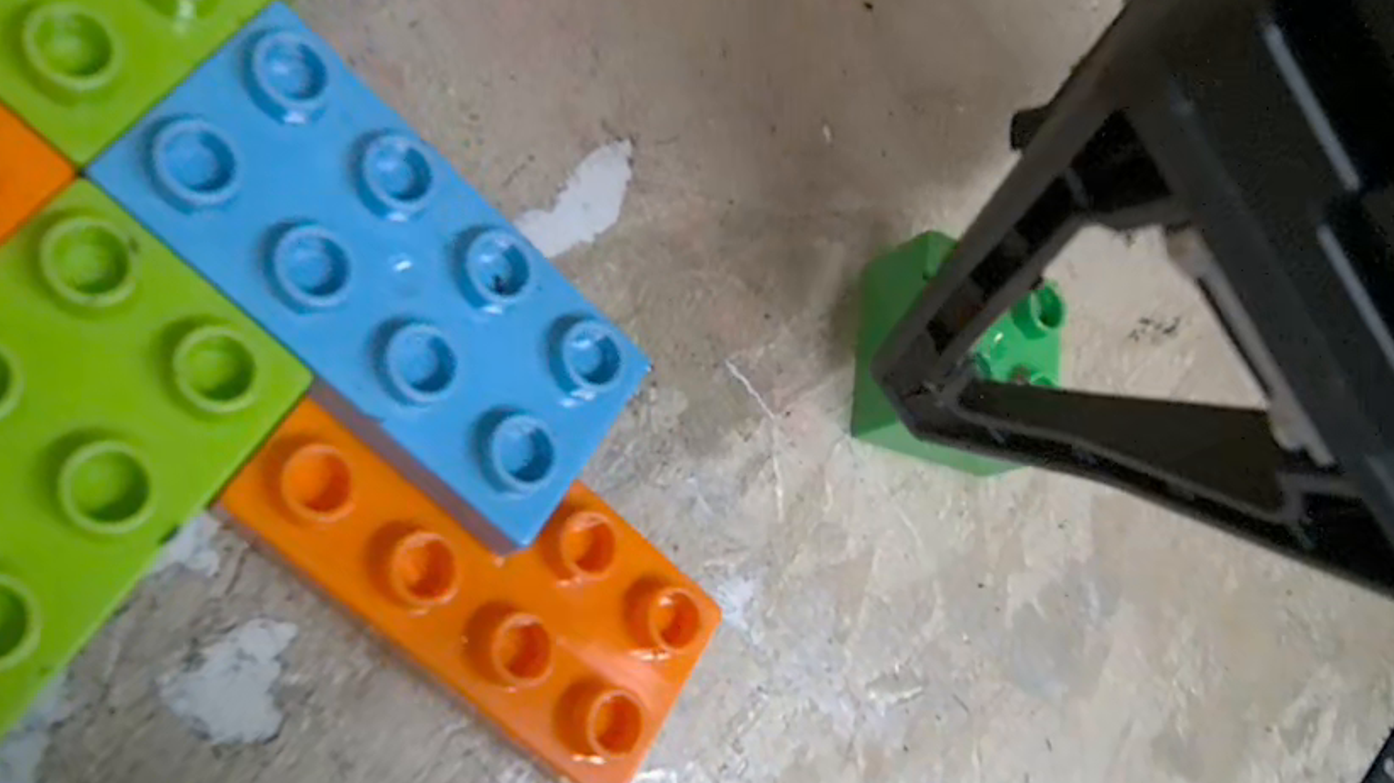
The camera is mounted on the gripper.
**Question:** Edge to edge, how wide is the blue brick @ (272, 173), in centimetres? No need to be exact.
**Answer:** I'd put it at 3 centimetres.

